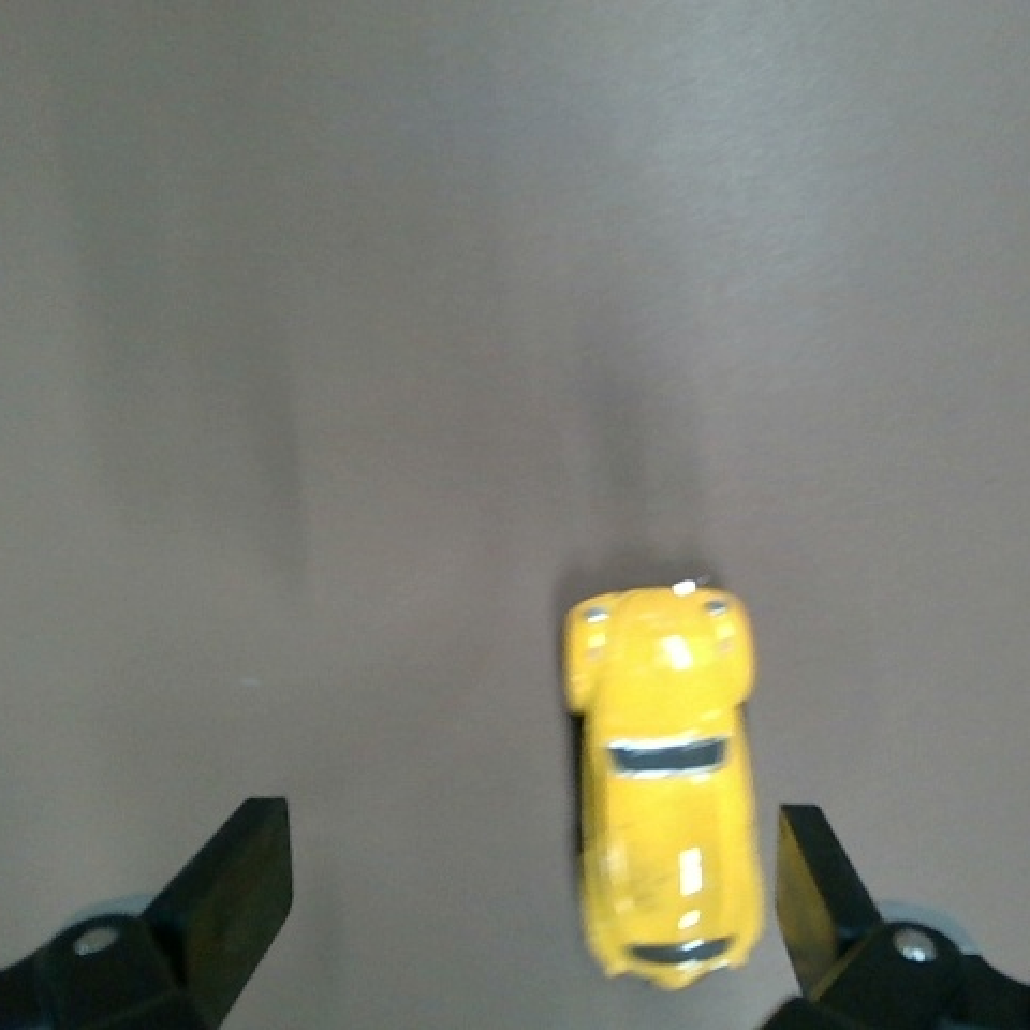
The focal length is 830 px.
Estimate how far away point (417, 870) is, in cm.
23.2
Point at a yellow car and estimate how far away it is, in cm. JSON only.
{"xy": [659, 655], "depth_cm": 20.5}
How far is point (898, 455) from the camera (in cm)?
23.1
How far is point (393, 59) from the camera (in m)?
0.225
